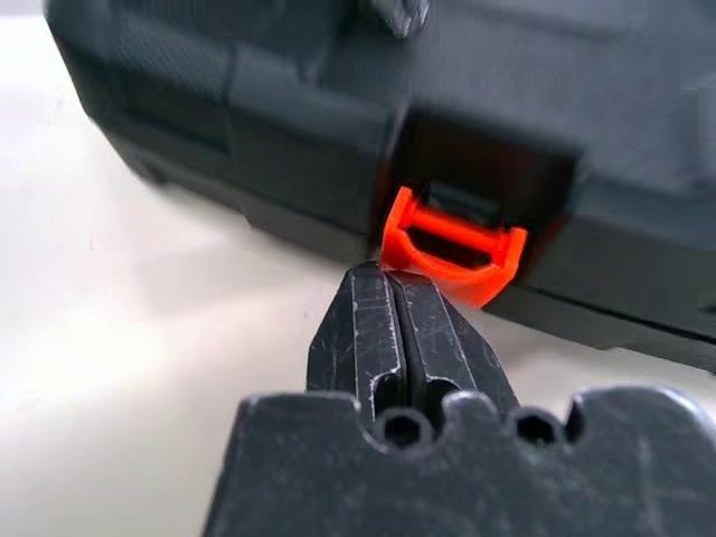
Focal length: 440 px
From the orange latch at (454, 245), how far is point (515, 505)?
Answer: 2.4 in
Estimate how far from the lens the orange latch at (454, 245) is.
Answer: 3.7 in
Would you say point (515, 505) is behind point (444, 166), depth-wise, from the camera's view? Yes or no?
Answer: No
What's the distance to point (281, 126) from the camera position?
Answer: 3.6 in
